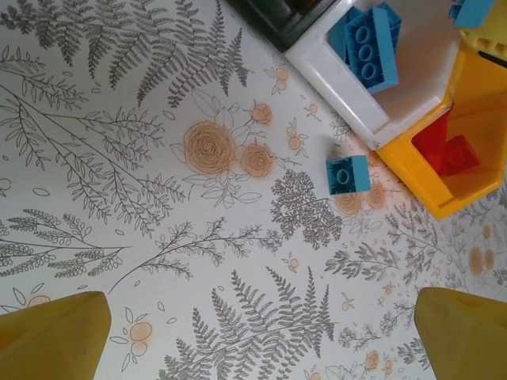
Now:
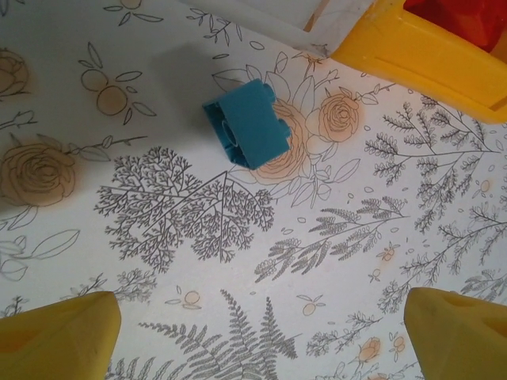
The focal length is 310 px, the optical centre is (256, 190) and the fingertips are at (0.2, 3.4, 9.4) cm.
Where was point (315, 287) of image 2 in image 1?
[351, 292]
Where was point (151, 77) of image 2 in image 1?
[311, 141]
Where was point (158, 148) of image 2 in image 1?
[304, 172]
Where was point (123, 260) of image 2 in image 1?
[272, 222]
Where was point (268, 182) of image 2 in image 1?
[342, 213]
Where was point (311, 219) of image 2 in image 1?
[356, 245]
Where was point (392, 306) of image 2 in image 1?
[387, 331]
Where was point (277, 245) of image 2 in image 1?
[339, 252]
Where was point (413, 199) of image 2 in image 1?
[403, 259]
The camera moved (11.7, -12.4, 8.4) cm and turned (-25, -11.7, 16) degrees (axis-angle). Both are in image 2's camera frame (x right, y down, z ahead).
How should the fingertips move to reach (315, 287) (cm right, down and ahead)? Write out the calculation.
Same point in image 1: (351, 292)
Lens distortion: small
Corrected for the turn = (351, 292) rotated by (25, 11.7, -16) degrees = (430, 116)
Parallax in y = 116 - 287 = -171 px
Pixels from centre = 116 - 190 = -74 px
Depth = (focal length * move down - pixels from centre * move ahead) / parallax = (310 * (-12.4) - (-74) * 8.4) / (-171) = (-3844 - (-621.6)) / (-171) = -3222.4 / (-171) = 18.8 cm
Right of the camera = (x - centre x) * depth / focal length = (315 - 256) * 18.8 / 310 = 3.6 cm
Down from the camera = (y - centre y) * depth / focal length = (287 - 190) * 18.8 / 310 = 5.9 cm
From the fingertips = (right, down, depth) - fingertips = (3.6, 5.9, 18.8) - (0.2, 3.4, 9.4) = (3.4, 2.5, 9.4) cm
Between the fingers? no
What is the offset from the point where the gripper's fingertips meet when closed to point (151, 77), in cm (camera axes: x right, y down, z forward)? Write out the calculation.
Same point in image 1: (311, 141)
Lens distortion: small
Corrected for the turn = (311, 141) rotated by (25, 11.7, -16) degrees = (356, -56)
Parallax in x = 356 - 151 = 205 px
Pixels from centre = 356 - 256 = 100 px
Depth = (focal length * move right - pixels from centre * move ahead) / parallax = (310 * 11.7 - 100 * 8.4) / 205 = (3627 - 840) / 205 = 2787 / 205 = 13.6 cm
Right of the camera = (x - centre x) * depth / focal length = (151 - 256) * 13.6 / 310 = -4.6 cm
Down from the camera = (y - centre y) * depth / focal length = (77 - 190) * 13.6 / 310 = -5.0 cm
From the fingertips = (right, down, depth) - fingertips = (-4.6, -5.0, 13.6) - (0.2, 3.4, 9.4) = (-4.8, -8.4, 4.2) cm
Between the fingers? no
